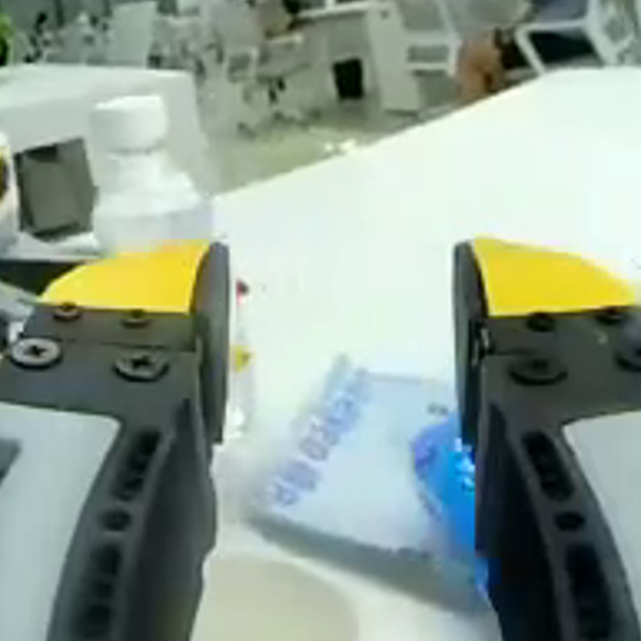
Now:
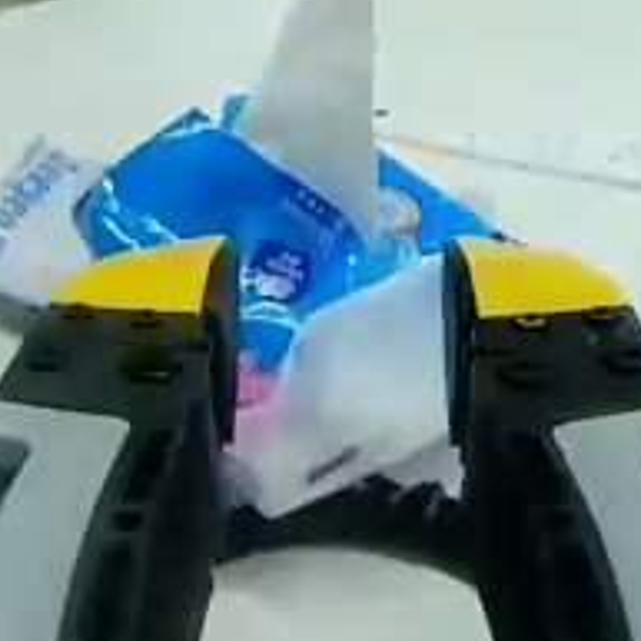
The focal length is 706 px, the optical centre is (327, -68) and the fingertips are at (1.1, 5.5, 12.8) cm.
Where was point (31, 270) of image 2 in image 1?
[351, 503]
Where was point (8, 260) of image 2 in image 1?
[325, 495]
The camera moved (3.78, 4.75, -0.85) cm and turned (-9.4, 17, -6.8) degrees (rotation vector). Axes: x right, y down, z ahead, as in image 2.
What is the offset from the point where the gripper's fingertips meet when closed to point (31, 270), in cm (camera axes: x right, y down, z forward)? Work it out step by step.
Same point in image 1: (351, 503)
Lens distortion: too large to triangulate
Depth by eye: about 23.0 cm
Right of the camera: about -11.3 cm
Down from the camera: about 13.0 cm
From the fingertips = (right, down, depth) - fingertips = (-11.3, 13.0, 23.0) - (1.1, 5.5, 12.8) = (-12.4, 7.5, 10.2) cm
If I closed now, would that point be between the fingertips? no
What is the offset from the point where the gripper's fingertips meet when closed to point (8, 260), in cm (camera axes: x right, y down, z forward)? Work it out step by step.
Same point in image 1: (325, 495)
Lens distortion: too large to triangulate
Depth by eye: about 23.4 cm
Right of the camera: about -12.5 cm
Down from the camera: about 12.9 cm
From the fingertips = (right, down, depth) - fingertips = (-12.5, 12.9, 23.4) - (1.1, 5.5, 12.8) = (-13.6, 7.4, 10.6) cm
If I closed now, would that point be between the fingertips? no
